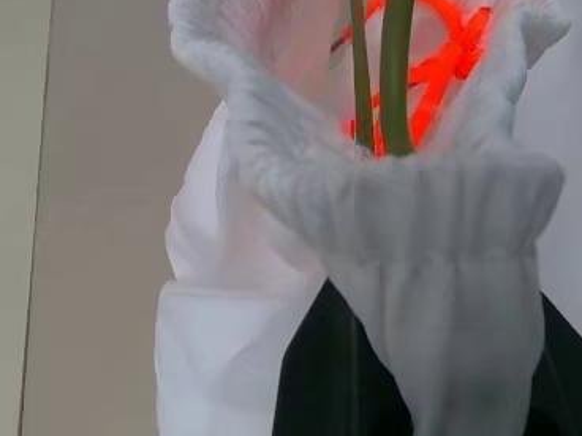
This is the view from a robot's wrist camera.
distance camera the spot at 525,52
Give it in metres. 0.079
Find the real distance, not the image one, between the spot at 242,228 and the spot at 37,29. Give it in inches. 13.2
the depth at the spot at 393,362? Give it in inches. 2.4
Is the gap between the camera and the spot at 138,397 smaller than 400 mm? Yep.
